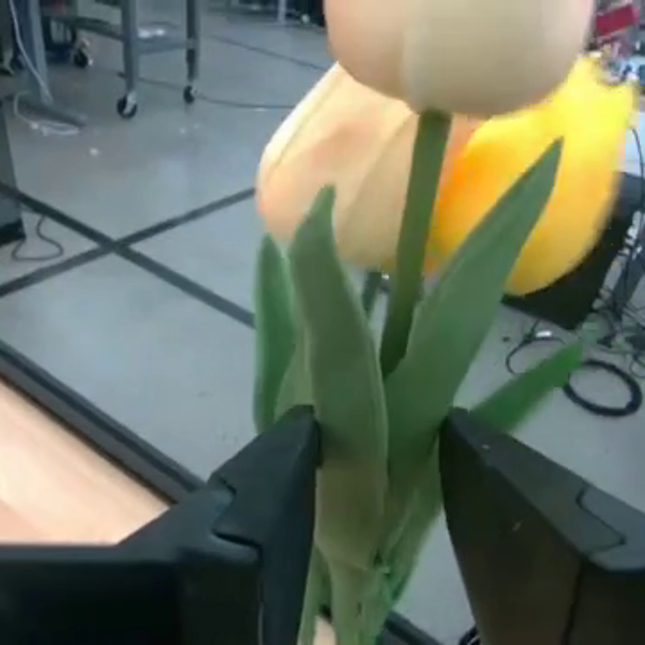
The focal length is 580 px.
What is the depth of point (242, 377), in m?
1.765
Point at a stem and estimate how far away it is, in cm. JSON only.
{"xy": [434, 126], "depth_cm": 9.1}
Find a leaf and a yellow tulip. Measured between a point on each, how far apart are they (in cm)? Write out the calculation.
Leaf: pixel (337, 343), depth ≈ 9.6 cm
Yellow tulip: pixel (470, 56), depth ≈ 7.9 cm
Difference in the image plane ≈ 4.4 cm
Depth difference = 9.6 - 7.9 = 1.7 cm
Straight-line distance = √(difference in the image plane² + depth difference²) = √(4.4² + 1.7²) = 4.7 cm
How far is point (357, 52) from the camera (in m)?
0.086
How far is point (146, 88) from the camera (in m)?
3.975
